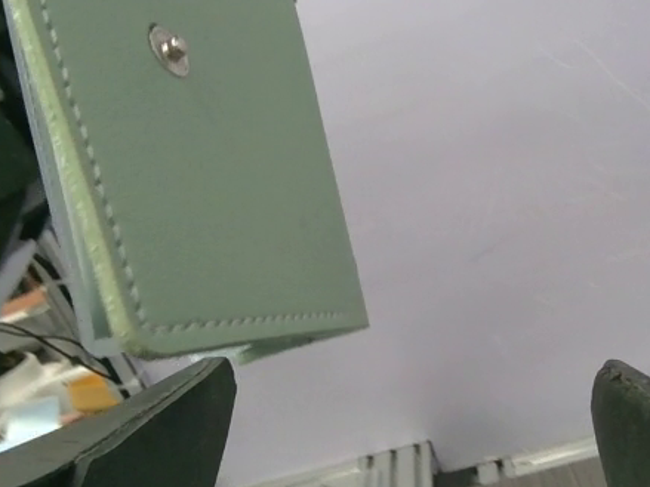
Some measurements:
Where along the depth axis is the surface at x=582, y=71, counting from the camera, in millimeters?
586 millimeters
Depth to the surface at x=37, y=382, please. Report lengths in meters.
1.184 meters
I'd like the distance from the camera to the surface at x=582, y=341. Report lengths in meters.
0.683 meters
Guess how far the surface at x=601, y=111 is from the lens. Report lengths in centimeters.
59.5 centimeters
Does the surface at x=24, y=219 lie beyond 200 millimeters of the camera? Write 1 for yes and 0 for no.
1
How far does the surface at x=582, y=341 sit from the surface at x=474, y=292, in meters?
0.139 meters
